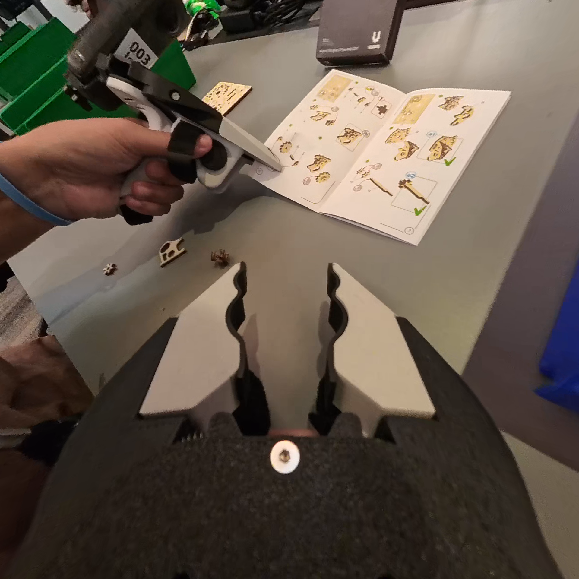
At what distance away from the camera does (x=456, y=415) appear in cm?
6.1

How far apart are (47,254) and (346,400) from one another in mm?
490

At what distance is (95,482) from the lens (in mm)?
49

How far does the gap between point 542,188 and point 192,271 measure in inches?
11.34

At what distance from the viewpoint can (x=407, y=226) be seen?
0.614ft

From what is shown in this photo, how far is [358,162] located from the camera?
231 mm

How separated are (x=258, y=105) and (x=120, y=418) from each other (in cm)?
40.7

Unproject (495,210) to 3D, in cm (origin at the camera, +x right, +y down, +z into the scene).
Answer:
(14.5, -5.6, 17.1)

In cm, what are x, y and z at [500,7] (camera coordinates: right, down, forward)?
(22.5, -30.2, 26.0)

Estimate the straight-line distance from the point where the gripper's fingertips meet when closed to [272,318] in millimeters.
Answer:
58

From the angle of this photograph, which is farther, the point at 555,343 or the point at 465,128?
the point at 465,128

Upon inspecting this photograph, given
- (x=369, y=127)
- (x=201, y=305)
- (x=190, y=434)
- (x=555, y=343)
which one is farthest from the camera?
(x=369, y=127)

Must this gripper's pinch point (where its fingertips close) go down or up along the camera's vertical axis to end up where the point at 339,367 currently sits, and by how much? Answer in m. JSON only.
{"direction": "down", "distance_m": 0.039}

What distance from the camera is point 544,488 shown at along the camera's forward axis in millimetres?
110

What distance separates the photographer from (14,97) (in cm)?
73.1

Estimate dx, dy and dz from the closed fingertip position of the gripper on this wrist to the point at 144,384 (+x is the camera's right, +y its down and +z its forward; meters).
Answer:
(-0.040, 0.042, -0.084)

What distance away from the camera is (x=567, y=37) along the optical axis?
21.3cm

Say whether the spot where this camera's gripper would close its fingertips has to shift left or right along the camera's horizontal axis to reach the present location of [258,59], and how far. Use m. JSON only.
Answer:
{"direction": "left", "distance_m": 0.051}

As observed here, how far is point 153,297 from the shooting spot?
25.0 centimetres

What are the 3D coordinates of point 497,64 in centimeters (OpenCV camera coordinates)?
(19.5, -21.1, 22.8)

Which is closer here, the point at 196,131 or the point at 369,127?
the point at 196,131

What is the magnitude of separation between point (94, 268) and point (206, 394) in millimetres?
336

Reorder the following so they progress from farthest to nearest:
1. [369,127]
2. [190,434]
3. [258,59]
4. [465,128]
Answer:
[258,59] > [369,127] > [465,128] > [190,434]

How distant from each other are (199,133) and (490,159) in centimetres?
23.7

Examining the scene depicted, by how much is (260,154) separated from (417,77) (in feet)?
0.634

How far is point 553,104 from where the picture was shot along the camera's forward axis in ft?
0.625

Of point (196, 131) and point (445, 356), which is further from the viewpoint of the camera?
point (196, 131)
